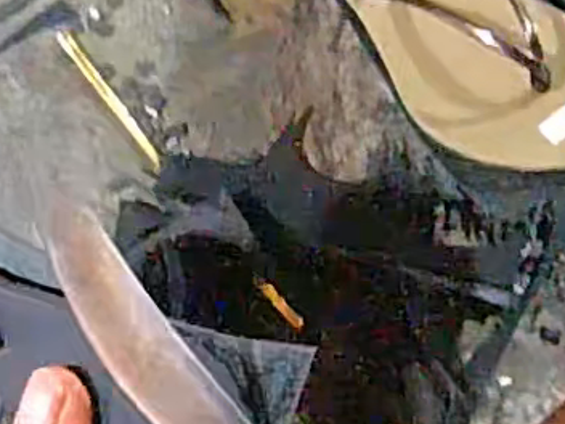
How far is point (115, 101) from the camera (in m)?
0.644
